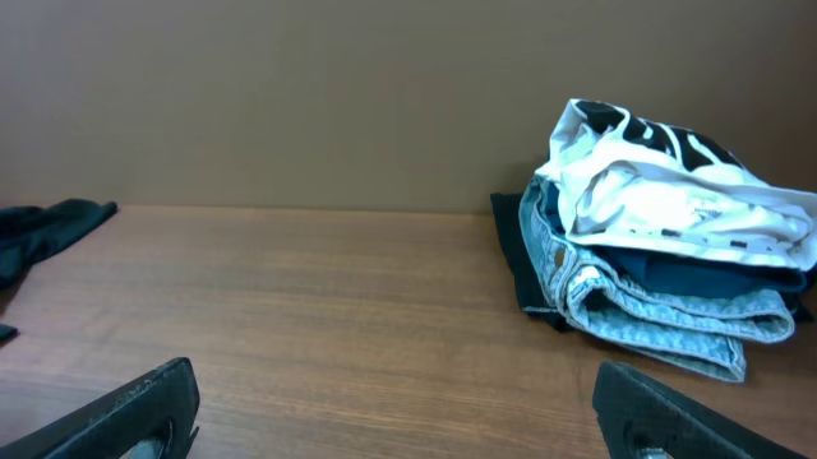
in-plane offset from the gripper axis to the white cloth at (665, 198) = 216mm to the right, then 48mm down
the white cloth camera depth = 343mm
